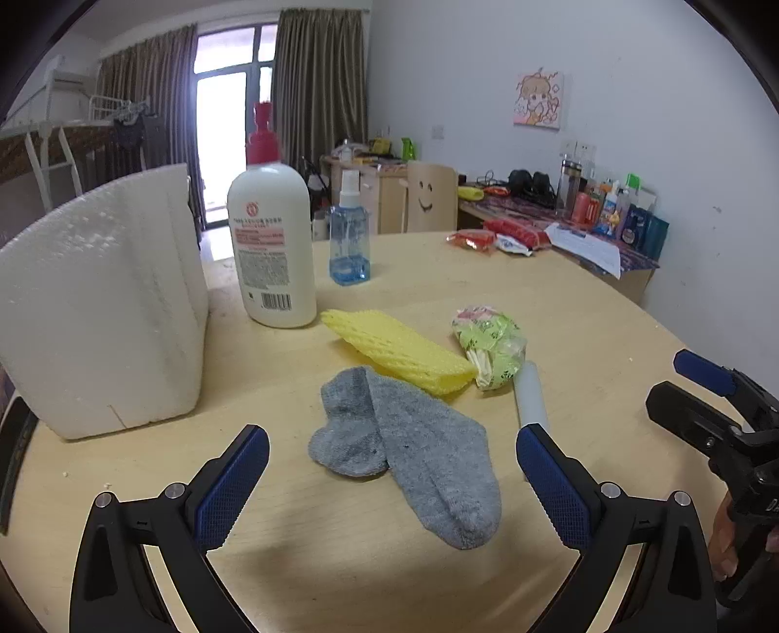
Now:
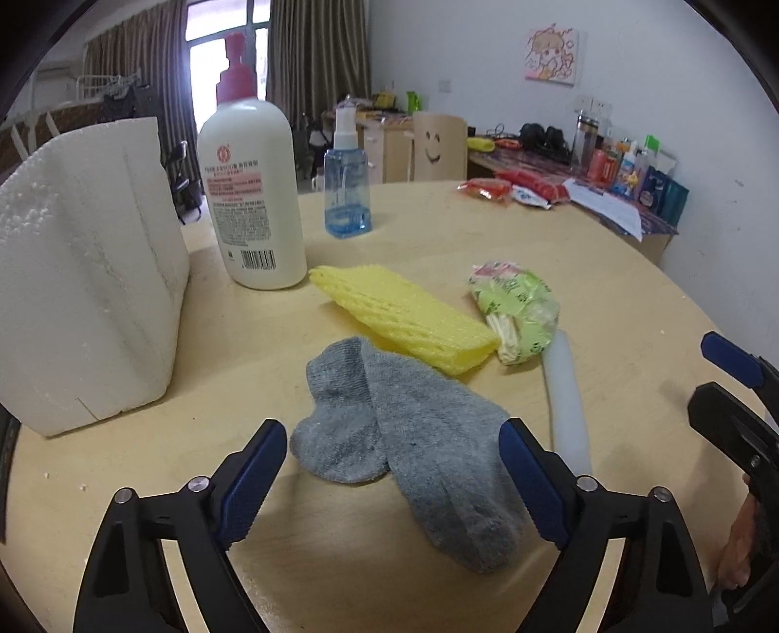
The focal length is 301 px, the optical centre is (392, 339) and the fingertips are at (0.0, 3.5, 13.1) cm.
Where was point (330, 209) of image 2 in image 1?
[334, 259]
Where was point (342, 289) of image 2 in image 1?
[349, 329]
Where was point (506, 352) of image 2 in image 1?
[481, 380]
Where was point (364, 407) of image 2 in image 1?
[367, 421]
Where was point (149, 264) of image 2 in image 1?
[184, 297]
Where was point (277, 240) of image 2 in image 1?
[293, 286]
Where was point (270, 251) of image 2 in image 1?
[287, 295]
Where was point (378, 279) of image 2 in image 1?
[377, 321]
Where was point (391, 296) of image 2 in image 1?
[388, 335]
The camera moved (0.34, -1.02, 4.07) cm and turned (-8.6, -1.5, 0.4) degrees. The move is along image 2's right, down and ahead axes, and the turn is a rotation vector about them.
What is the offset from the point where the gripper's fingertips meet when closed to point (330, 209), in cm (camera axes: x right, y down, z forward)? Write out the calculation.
In image 1: (334, 259)
Lens distortion: too large to triangulate
Estimated depth ≈ 26.5 cm
Right of the camera ≈ -5.9 cm
Down from the camera ≈ -12.4 cm
From the fingertips = (right, down, depth) - fingertips = (-5.9, -12.4, 26.5) - (0.0, 3.5, 13.1) = (-5.9, -15.9, 13.4) cm
Would the fingertips close on that exact spot? no
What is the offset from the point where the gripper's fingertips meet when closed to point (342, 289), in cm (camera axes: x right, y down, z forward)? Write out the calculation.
In image 1: (349, 329)
Lens distortion: too large to triangulate
Estimated depth ≈ 17.4 cm
Right of the camera = (x - centre x) × depth / focal length = (342 - 392) × 17.4 / 301 = -2.9 cm
Down from the camera = (y - centre y) × depth / focal length = (289 - 339) × 17.4 / 301 = -2.9 cm
From the fingertips = (right, down, depth) - fingertips = (-2.9, -2.9, 17.4) - (0.0, 3.5, 13.1) = (-2.9, -6.4, 4.3) cm
Would the fingertips close on that exact spot? no
